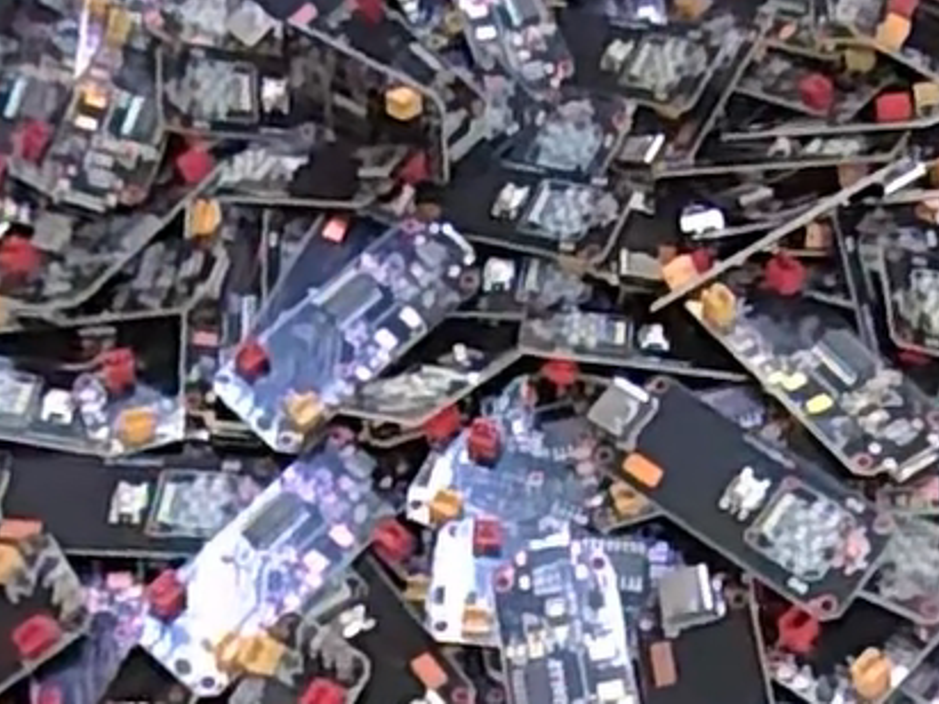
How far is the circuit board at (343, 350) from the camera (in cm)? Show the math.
Edge pixels: (236, 416), (448, 223)
Actual size ≈ 5.0 cm
Size in pixels = sqrt((448 - 236)^2 + (416 - 223)^2) = 287 px
Focal length ≈ 1440 px
Depth = focal length * actual size / size in pixels = 1440 * 5.0 / 287 = 25.1 cm
